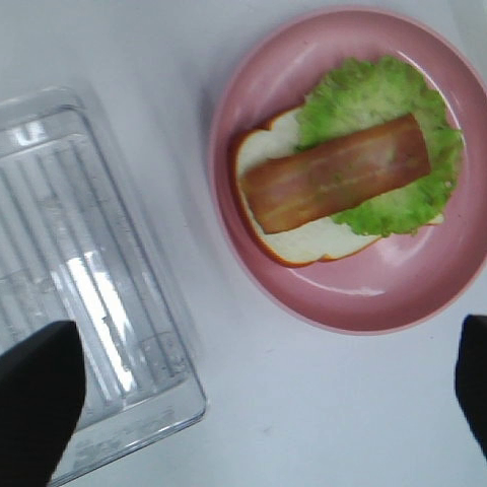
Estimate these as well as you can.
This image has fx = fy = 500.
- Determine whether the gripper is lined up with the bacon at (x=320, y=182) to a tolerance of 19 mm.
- No.
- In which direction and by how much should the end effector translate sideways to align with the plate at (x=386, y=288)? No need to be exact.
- Right 86 mm.
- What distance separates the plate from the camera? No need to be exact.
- 359 mm.
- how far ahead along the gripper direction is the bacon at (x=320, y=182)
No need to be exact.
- 200 mm.
